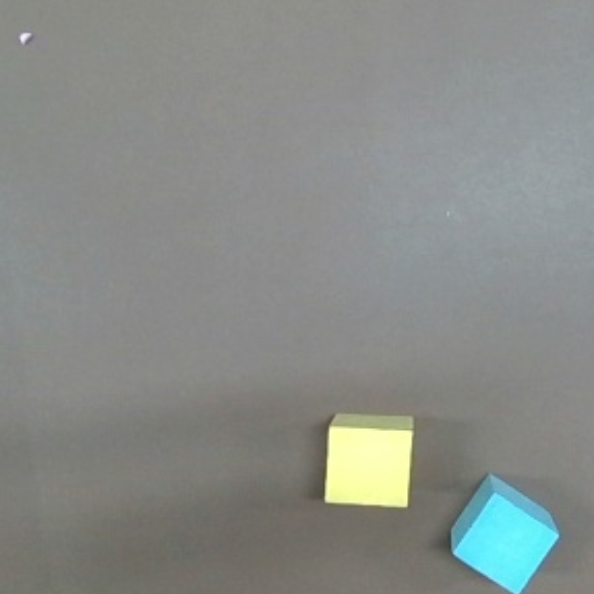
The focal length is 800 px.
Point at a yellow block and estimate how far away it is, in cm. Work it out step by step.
Location: (369, 448)
Opposite edges: (327, 457), (409, 462)
Apparent span = √((409 − 327)² + (462 − 457)²) = 82 px
True span ≈ 6.2 cm
Distance = focal length × true span ÷ apparent span = 800 × 6.2 ÷ 82 = 60.5 cm
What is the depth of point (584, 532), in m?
0.67
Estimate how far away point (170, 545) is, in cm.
67.1
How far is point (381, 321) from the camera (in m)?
0.66
